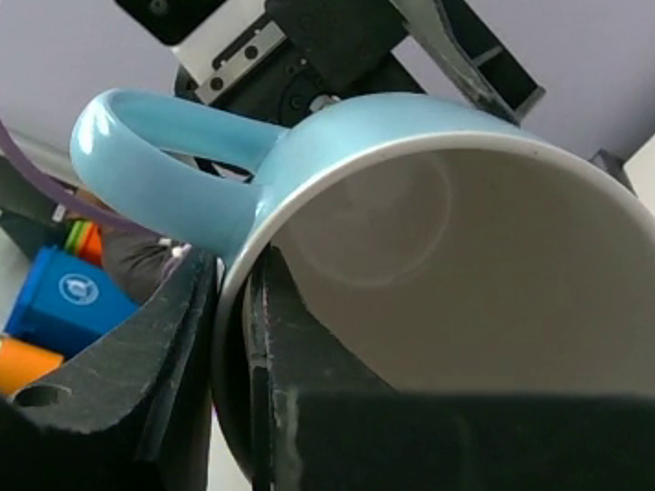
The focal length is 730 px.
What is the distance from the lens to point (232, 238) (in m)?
0.127

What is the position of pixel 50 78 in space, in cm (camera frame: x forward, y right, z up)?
(75.7, -30.5, 18.3)

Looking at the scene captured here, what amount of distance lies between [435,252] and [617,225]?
0.204 feet

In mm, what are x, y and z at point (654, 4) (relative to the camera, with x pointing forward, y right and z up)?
(701, 315, 233)

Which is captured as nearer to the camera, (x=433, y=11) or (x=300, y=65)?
(x=433, y=11)

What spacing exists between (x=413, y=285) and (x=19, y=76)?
0.701 m

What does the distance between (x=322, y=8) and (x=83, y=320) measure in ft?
8.430

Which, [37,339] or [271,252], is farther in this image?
[37,339]

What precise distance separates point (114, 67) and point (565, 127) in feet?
1.620

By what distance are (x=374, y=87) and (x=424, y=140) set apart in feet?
0.611

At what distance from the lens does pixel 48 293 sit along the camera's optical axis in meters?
2.633

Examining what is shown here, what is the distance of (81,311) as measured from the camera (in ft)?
8.757

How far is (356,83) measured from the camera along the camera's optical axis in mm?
292

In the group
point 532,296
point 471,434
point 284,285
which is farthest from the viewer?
point 532,296

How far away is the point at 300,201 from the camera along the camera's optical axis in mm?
114

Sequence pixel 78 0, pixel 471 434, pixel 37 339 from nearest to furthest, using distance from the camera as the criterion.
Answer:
1. pixel 471 434
2. pixel 78 0
3. pixel 37 339

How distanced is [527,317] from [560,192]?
34 mm

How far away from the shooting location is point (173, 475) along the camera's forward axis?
0.070 metres

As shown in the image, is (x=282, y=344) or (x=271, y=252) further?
(x=271, y=252)

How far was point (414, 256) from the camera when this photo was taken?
0.640 ft

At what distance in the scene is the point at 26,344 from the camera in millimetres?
2462

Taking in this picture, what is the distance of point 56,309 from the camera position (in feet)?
8.603

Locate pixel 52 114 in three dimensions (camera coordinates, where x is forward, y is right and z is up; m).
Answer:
(0.789, -0.314, 0.148)
